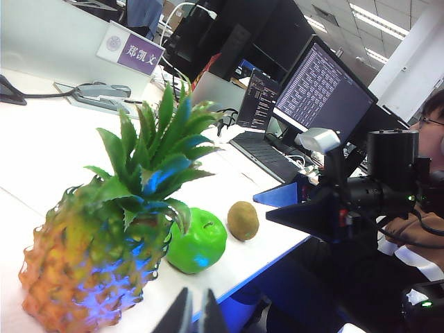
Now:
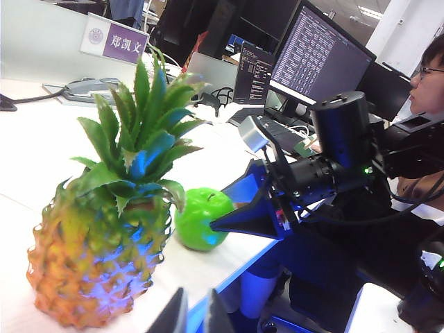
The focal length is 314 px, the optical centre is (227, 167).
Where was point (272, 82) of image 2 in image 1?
[275, 109]
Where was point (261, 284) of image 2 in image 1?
[240, 311]
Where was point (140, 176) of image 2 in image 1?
[150, 193]
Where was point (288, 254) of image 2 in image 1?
[271, 282]
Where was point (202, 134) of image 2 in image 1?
hidden
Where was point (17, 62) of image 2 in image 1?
[33, 58]
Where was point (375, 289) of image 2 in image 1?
[355, 329]
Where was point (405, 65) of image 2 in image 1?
[404, 111]
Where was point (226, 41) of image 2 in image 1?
[237, 65]
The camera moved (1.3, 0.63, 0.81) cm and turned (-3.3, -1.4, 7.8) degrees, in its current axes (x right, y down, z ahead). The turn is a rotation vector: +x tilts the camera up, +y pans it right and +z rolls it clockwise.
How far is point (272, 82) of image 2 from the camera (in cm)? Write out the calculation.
In image 1: (275, 109)
Lens distortion: small
Corrected for the turn = (275, 109) rotated by (3.3, 1.4, -7.8) degrees = (274, 83)
Shift in x = 274 - 272 = 2 px, too small to triangulate
Depth ≈ 133.1 cm
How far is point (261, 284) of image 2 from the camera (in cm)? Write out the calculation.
In image 1: (240, 311)
Lens distortion: small
Corrected for the turn = (240, 311) rotated by (3.3, 1.4, -7.8) degrees = (265, 286)
Shift in x = 265 - 261 = 4 px, too small to triangulate
Depth ≈ 106.1 cm
